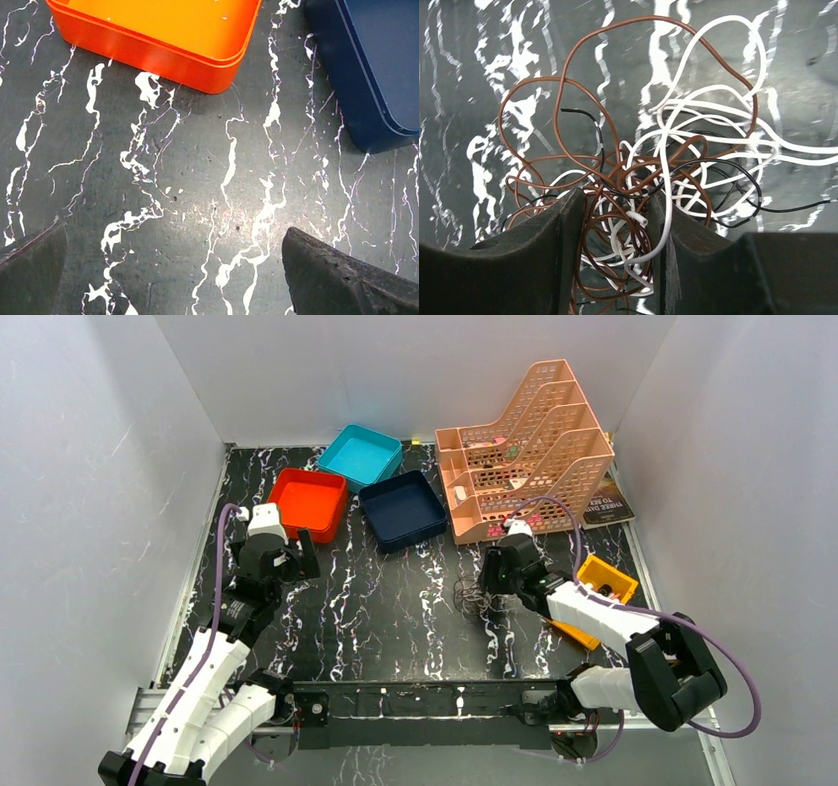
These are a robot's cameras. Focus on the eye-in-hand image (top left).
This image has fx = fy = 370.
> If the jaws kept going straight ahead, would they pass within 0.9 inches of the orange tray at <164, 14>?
no
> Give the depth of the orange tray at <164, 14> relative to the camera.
14.6 inches
